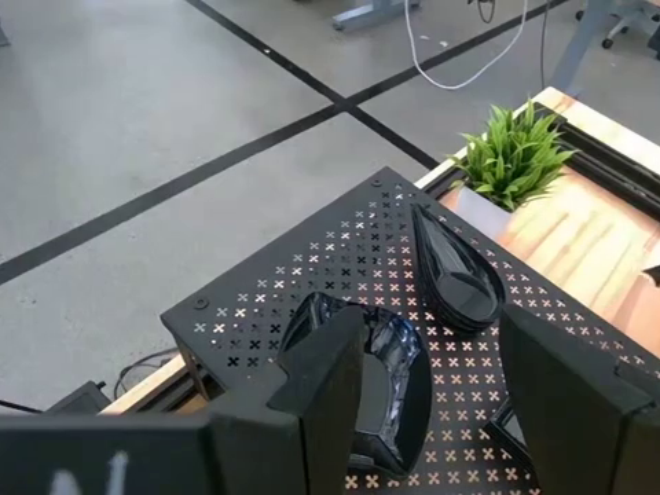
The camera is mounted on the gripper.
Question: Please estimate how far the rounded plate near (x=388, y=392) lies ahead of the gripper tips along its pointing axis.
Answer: About 11.2 cm

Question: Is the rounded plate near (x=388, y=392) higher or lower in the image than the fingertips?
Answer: Lower

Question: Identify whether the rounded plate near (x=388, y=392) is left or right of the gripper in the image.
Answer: Left

